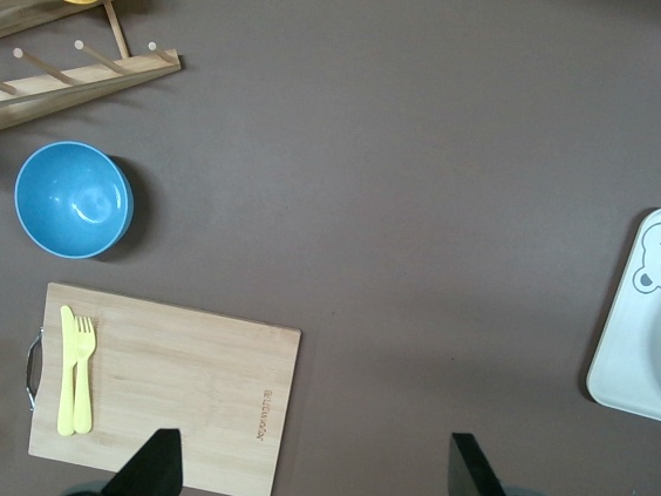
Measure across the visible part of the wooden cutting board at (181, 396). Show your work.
Real size ≈ 32.5 cm
Opposite edges: (41, 369), (284, 416)
Apparent size = √((284 - 41)² + (416 - 369)²) = 248 px
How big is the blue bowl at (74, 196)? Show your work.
Real size ≈ 13.4 cm
Opposite edges: (33, 239), (112, 161)
Apparent size = √((112 - 33)² + (239 - 161)²) = 111 px
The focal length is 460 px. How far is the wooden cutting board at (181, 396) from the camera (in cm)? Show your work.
Distance from the camera = focal length · real size / apparent size = 460 · 32.5 / 248 = 60.3 cm
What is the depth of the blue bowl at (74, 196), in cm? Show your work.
Distance from the camera = focal length · real size / apparent size = 460 · 13.4 / 111 = 55.5 cm
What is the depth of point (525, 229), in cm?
57.7
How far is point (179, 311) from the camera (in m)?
0.58
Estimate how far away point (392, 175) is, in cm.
57.1
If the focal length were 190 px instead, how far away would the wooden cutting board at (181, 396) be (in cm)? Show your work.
Distance from the camera = focal length · real size / apparent size = 190 · 32.5 / 248 = 24.9 cm
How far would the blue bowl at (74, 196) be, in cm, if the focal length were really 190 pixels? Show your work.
Distance from the camera = focal length · real size / apparent size = 190 · 13.4 / 111 = 22.9 cm
